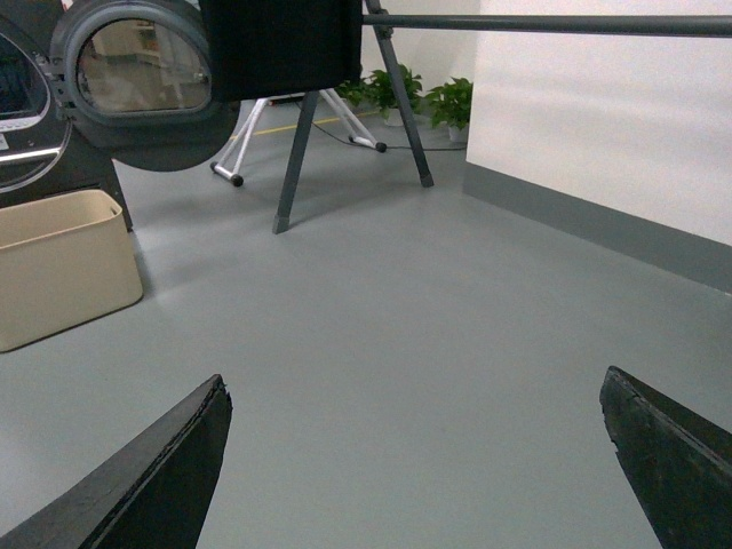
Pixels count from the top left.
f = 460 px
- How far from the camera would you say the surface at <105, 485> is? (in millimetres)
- It's about 67 millimetres away.
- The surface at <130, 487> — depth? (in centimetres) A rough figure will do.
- Maybe 7 centimetres.
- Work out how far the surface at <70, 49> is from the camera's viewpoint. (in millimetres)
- 1005 millimetres or so.
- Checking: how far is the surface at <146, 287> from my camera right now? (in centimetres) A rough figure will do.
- 117 centimetres.
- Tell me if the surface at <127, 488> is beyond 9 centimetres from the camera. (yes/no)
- no
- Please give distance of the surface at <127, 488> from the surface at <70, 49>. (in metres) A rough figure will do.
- Around 1.25 metres, point to point.
